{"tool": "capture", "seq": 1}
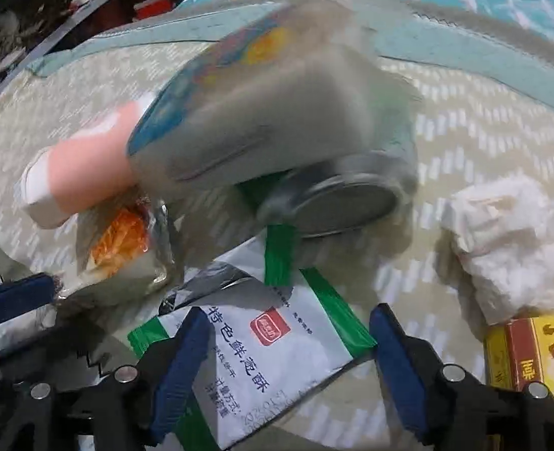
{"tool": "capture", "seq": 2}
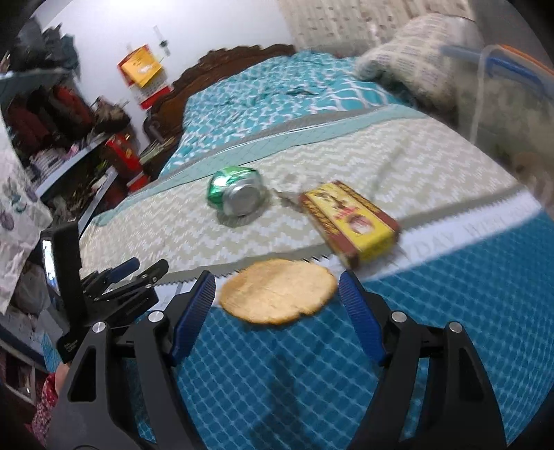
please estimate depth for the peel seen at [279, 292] 187 mm
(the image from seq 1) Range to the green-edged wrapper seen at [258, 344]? 116 mm
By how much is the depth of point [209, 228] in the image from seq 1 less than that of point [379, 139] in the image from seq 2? 184 mm
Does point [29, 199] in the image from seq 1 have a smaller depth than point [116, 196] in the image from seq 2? yep
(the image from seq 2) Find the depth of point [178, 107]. 1745 mm
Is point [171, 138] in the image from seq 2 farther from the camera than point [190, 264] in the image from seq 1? yep
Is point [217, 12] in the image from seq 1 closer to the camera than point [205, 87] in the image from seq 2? yep
